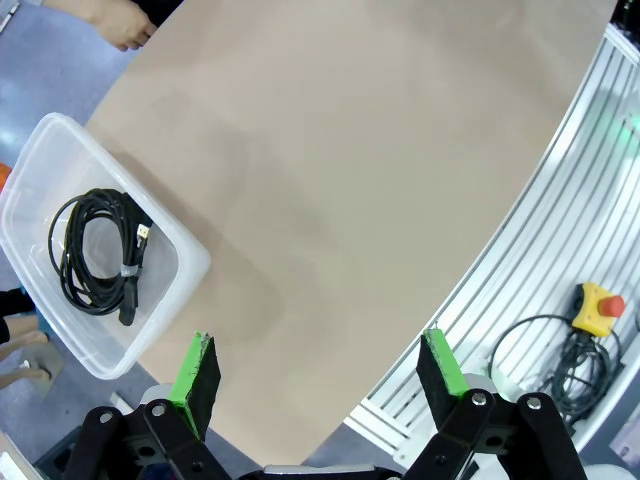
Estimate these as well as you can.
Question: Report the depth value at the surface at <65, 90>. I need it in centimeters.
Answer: About 150.0 centimeters.

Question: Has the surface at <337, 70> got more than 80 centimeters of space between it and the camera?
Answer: No.

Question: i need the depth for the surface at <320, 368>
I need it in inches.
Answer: About 17.5 inches.

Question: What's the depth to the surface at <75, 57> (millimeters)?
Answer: About 1498 millimeters.

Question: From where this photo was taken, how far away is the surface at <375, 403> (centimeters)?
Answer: About 58.3 centimeters.

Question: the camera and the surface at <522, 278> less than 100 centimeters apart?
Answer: Yes.

